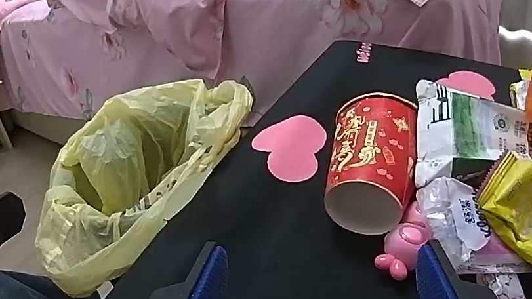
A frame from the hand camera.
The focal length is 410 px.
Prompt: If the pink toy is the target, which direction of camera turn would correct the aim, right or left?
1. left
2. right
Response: 2

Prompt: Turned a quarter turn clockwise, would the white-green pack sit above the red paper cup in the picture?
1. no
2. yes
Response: 1

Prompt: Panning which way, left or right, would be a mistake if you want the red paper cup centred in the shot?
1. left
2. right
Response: 1

